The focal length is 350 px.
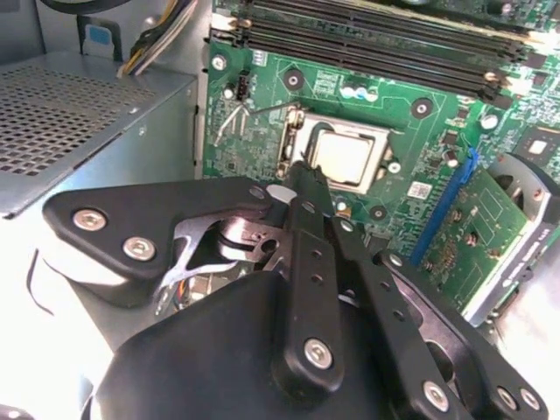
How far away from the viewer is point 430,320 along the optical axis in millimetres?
104

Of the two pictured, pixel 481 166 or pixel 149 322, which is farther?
pixel 481 166

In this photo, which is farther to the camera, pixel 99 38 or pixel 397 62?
pixel 99 38

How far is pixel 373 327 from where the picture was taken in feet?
0.271

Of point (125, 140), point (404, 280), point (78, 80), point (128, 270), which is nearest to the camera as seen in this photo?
point (128, 270)

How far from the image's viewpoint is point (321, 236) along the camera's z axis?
10.8 cm

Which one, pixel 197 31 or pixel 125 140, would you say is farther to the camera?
pixel 197 31

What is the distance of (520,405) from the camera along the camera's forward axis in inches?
3.15

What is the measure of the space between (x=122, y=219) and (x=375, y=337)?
0.209 ft

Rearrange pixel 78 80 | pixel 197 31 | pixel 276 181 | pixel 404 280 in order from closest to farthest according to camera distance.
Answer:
pixel 404 280 < pixel 78 80 < pixel 197 31 < pixel 276 181

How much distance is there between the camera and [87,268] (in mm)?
67

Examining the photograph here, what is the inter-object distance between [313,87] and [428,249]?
0.133 metres

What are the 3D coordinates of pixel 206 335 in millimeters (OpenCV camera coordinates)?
(-14, 24, 66)

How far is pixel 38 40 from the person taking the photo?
0.216 meters

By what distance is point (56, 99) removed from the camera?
0.156 meters

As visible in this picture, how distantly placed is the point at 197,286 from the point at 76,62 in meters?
0.169

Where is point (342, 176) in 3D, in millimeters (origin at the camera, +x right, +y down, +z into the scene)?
(40, -20, 222)

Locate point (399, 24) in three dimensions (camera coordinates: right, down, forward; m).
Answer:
(0.060, -0.092, 0.172)

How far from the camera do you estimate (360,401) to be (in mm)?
67

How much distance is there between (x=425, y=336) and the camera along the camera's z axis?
0.347 feet

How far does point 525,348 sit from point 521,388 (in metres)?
0.218

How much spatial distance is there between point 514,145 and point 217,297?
207mm

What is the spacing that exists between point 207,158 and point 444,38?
6.14 inches
